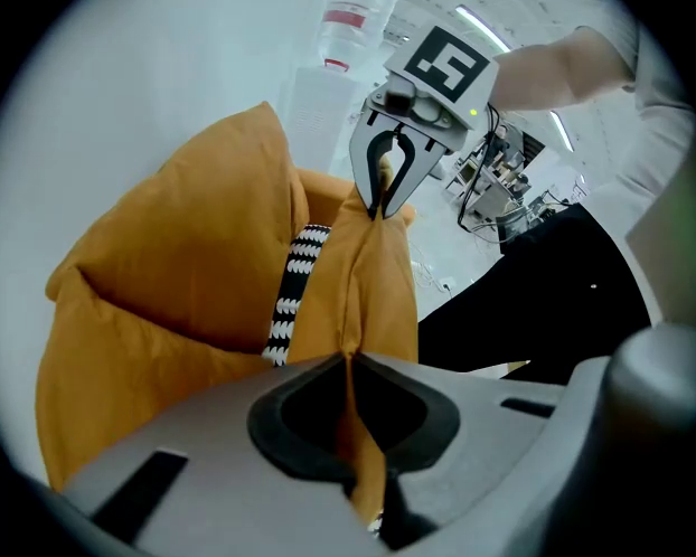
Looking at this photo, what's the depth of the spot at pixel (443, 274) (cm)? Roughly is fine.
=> 138 cm.
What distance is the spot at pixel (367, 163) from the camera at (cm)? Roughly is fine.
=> 15 cm.
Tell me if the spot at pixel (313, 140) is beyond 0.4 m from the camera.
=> Yes.
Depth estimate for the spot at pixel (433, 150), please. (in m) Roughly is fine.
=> 0.13 m.
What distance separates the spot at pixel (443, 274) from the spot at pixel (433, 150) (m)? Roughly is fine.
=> 1.47 m.
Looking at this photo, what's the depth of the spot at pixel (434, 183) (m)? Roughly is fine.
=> 2.43 m.
